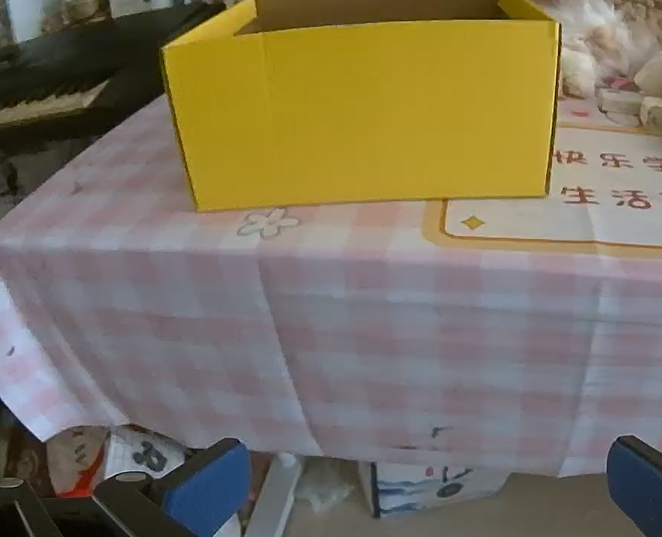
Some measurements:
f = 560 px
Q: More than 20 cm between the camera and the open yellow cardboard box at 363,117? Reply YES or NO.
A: YES
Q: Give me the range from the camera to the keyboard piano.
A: 80.7 cm
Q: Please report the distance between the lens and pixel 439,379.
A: 34.8 cm
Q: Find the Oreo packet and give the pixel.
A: Not in frame
